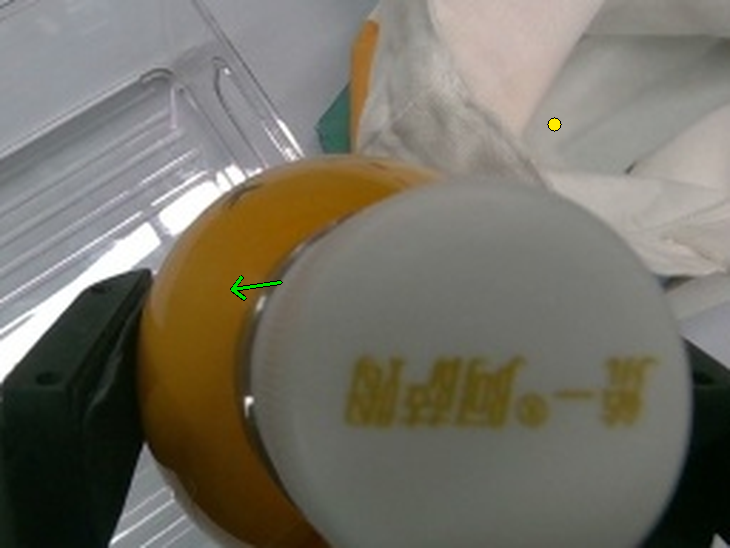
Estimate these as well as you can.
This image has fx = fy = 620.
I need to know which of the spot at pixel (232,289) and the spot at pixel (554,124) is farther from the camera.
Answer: My answer is the spot at pixel (554,124).
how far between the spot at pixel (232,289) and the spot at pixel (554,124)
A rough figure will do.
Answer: Looks like 9 inches.
